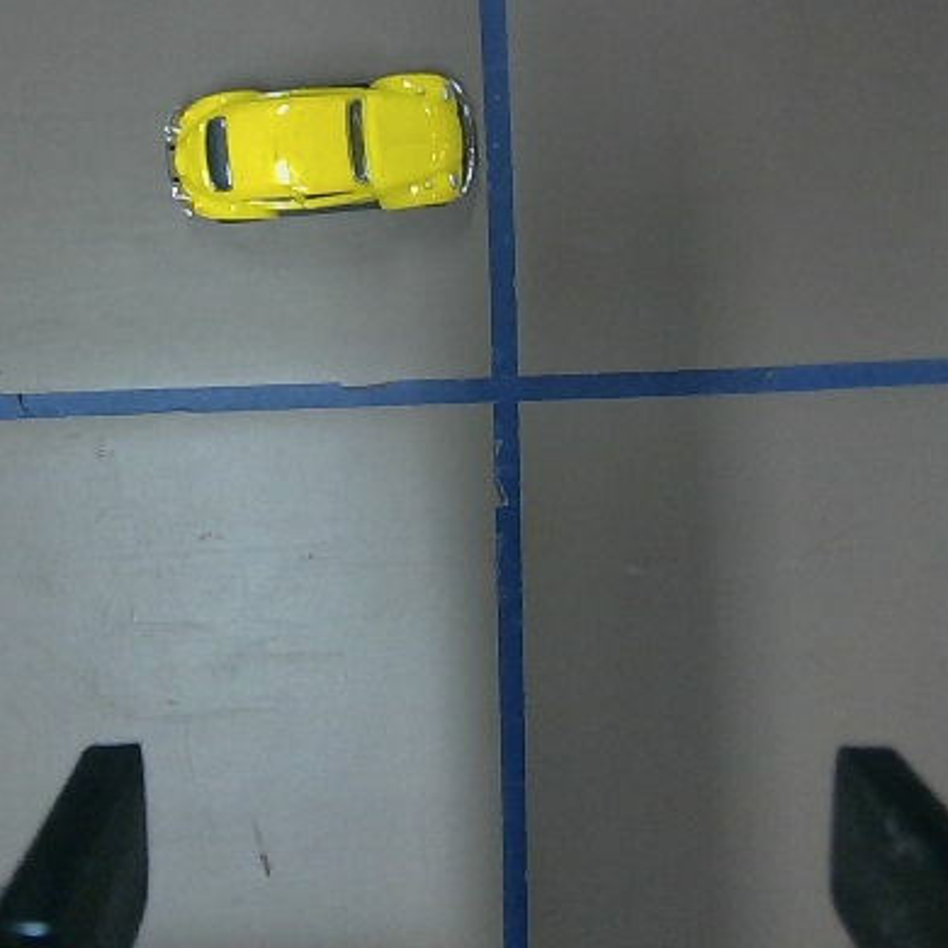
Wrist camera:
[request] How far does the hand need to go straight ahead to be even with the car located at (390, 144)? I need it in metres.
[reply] ~0.260 metres
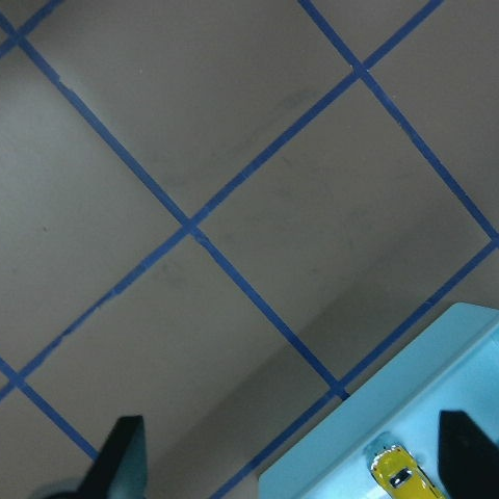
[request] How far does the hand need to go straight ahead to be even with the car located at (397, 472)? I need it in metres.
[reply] ~0.330 metres
